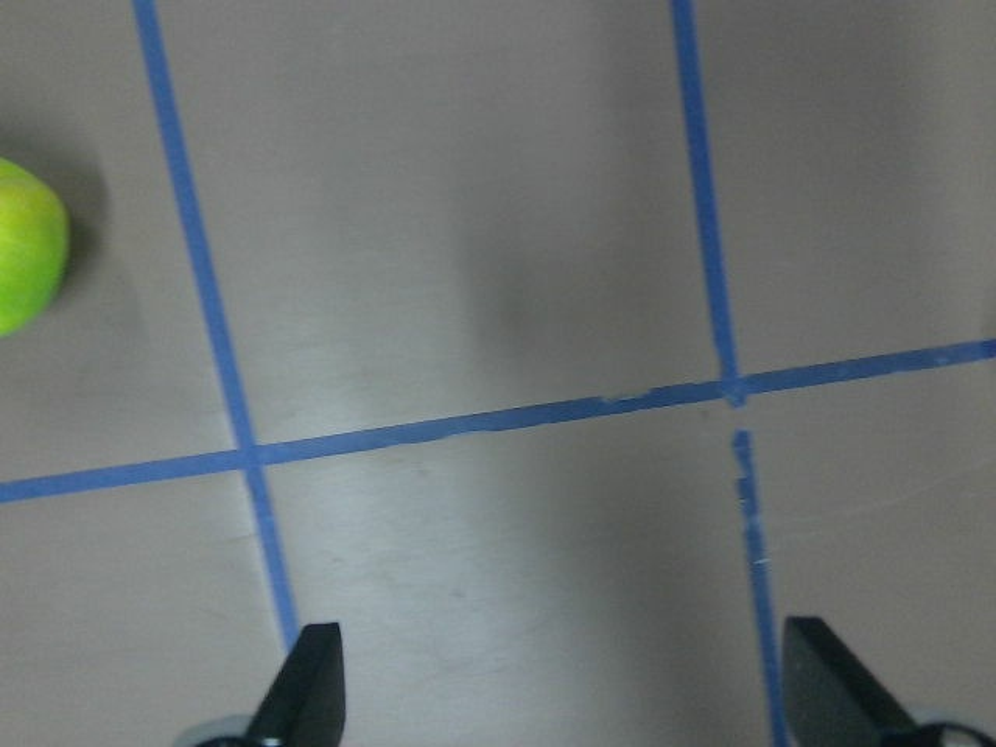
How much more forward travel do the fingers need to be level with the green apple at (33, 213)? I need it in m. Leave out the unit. 0.155
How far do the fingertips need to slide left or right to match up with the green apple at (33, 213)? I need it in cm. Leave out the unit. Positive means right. -21.2
